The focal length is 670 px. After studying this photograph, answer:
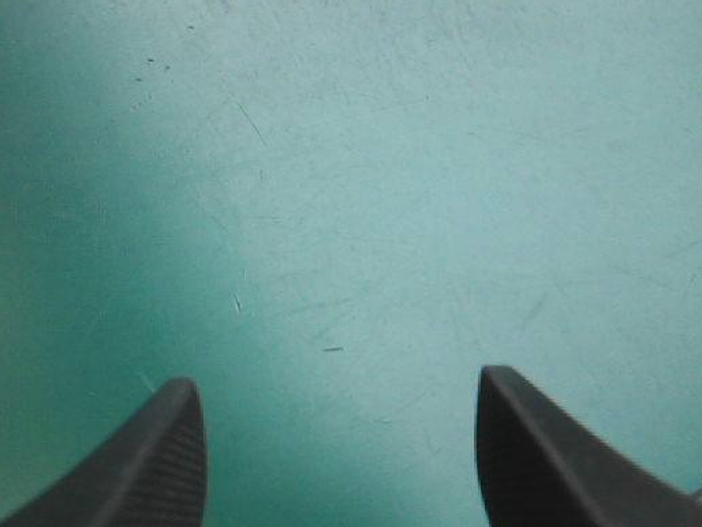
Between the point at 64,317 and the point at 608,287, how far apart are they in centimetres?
26.3

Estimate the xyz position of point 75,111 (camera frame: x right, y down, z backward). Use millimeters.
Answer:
(-147, -82, -357)

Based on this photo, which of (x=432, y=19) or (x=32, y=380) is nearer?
(x=32, y=380)

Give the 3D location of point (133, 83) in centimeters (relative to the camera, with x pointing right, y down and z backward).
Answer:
(-11.8, -9.8, -36.3)

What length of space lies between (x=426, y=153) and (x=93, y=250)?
0.177m

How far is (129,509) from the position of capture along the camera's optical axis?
82 mm

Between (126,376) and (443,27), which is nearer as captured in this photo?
(126,376)

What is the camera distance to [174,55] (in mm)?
369

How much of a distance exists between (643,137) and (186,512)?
0.327 metres

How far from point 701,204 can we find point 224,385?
0.253 metres

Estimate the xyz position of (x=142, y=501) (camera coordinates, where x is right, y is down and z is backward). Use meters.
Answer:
(-0.027, 0.030, -0.087)

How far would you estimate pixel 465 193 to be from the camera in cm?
34.8

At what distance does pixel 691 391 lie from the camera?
0.320m

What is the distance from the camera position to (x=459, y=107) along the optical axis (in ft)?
1.192

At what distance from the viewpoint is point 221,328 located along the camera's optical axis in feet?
1.064

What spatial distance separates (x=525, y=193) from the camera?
0.349 metres

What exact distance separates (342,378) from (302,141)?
12.7cm

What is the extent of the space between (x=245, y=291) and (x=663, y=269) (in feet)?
0.671

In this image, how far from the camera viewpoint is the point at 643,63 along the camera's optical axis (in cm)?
37.2

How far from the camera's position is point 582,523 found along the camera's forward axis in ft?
0.249

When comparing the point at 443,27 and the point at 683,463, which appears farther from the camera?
the point at 443,27
